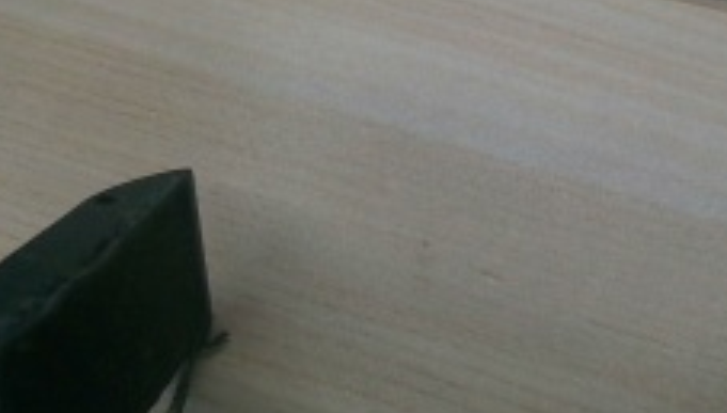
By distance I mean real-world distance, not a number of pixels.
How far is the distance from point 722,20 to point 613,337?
0.059m

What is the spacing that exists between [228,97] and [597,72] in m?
0.060

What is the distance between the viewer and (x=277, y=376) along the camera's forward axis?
0.098m

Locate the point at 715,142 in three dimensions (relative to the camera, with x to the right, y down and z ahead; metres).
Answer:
(0.055, -0.010, 0.101)

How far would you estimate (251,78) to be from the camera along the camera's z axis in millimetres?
118

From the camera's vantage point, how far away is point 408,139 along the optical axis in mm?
109

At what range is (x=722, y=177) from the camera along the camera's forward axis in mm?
99

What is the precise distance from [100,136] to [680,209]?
9.1cm

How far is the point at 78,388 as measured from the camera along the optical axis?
0.067 m

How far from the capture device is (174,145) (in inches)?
4.51

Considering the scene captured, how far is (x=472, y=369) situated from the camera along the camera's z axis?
0.094 m

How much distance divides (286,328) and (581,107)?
5.6cm

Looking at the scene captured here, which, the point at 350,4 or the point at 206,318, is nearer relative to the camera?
the point at 206,318

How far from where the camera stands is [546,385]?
91 mm

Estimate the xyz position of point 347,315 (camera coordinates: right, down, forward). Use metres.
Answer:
(-0.002, 0.015, 0.100)

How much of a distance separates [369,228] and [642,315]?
0.134 feet

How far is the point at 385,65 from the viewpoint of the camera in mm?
115

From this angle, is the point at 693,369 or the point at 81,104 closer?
the point at 693,369

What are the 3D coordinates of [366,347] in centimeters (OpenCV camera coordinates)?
(0.1, 1.9, 9.7)

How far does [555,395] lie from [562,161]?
0.035 meters
